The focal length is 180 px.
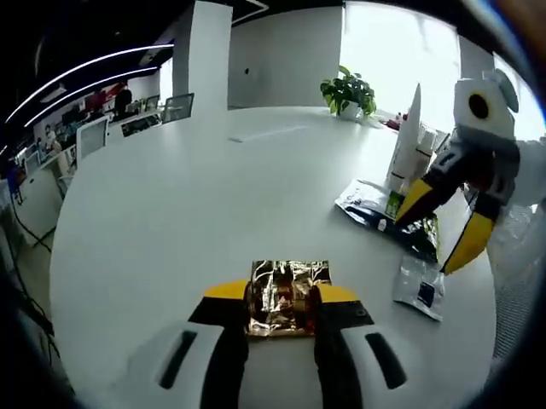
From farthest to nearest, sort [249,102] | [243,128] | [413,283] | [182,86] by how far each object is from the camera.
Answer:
[249,102] > [182,86] > [243,128] > [413,283]

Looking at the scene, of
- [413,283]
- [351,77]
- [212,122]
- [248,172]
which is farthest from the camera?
[351,77]

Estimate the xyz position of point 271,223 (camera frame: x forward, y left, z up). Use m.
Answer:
(0.180, 0.005, -0.019)

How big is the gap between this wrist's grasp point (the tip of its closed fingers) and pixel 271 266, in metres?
0.006

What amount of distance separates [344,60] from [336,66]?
17.2cm

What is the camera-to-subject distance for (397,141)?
0.757 ft

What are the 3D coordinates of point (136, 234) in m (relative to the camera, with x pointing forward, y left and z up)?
(0.148, 0.149, -0.032)

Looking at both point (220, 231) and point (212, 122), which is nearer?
point (220, 231)

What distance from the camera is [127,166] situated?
29.0 cm

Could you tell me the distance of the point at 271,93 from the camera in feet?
8.841

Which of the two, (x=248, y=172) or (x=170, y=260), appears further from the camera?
(x=248, y=172)

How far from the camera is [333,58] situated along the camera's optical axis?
1848 millimetres

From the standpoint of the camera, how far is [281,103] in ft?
8.813

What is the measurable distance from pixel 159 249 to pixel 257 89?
11.262 ft

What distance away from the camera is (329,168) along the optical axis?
0.991ft

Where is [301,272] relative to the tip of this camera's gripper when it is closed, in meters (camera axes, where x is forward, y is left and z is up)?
(-0.001, -0.021, 0.001)

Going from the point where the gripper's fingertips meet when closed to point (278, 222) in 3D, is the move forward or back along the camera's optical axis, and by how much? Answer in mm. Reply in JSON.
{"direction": "forward", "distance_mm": 57}

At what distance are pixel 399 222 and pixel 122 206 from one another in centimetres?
32.3

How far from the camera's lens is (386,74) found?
62.23 inches

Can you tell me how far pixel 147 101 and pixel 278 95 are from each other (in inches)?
99.94

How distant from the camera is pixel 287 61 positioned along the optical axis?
2.246 m

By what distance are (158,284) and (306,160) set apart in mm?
298

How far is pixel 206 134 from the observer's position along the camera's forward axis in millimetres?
469

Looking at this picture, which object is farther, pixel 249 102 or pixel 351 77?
pixel 249 102

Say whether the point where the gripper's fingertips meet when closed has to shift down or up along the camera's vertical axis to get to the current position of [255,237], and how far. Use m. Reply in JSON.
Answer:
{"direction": "up", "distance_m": 0.021}

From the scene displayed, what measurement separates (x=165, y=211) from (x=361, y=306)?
8.21 inches

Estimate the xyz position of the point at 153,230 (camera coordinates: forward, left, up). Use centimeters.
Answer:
(15.6, 12.9, -2.7)
